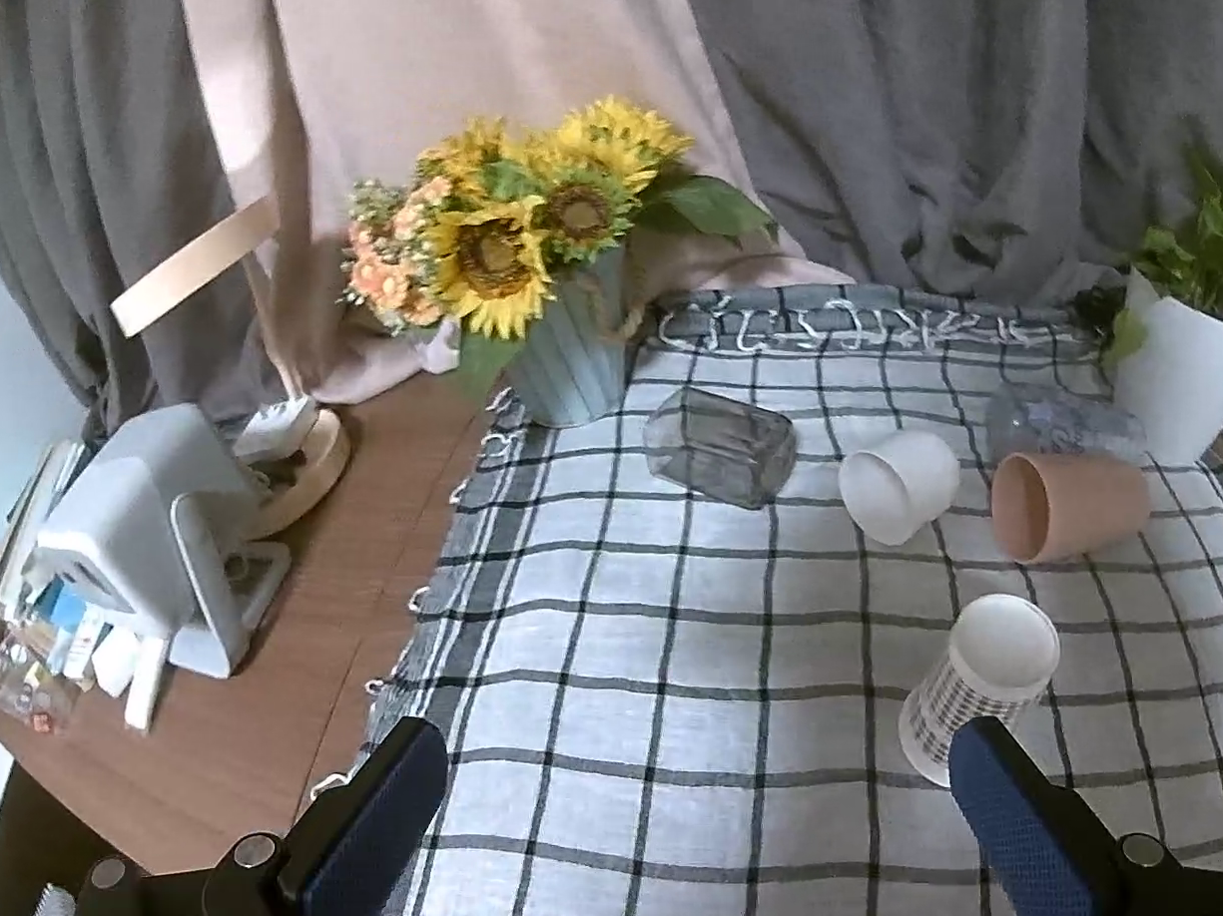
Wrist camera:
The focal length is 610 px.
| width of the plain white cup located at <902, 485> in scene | 6 centimetres |
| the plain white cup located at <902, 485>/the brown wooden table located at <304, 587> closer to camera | The plain white cup |
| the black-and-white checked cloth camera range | 31 centimetres |
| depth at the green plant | 36 centimetres |
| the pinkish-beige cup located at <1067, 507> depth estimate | 33 centimetres |
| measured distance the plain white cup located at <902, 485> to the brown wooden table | 48 centimetres |
